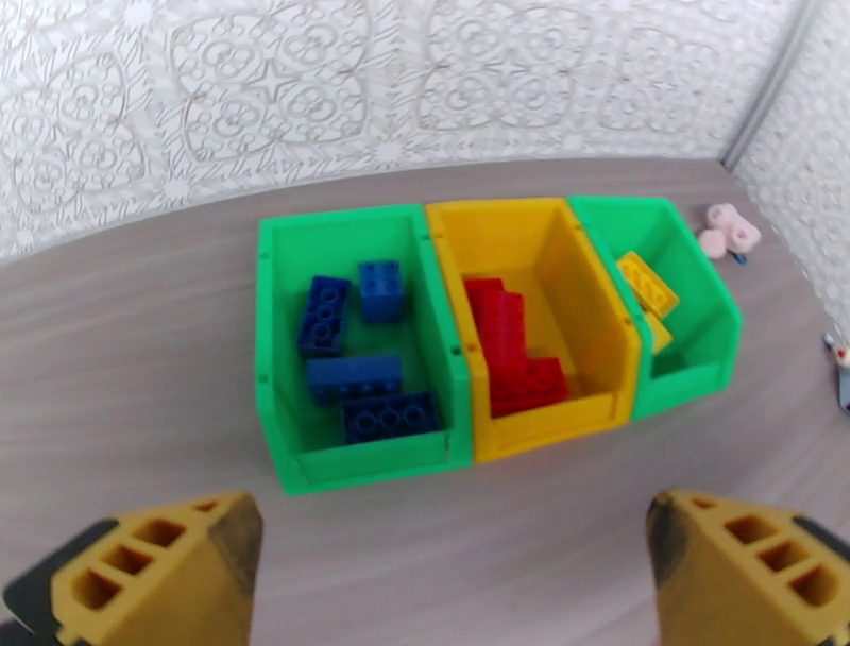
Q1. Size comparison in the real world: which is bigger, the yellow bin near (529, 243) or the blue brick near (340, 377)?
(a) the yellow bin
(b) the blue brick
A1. (a) the yellow bin

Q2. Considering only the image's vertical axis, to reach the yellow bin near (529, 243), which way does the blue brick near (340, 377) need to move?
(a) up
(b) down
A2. (a) up

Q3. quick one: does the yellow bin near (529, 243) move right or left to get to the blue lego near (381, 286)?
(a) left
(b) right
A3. (a) left

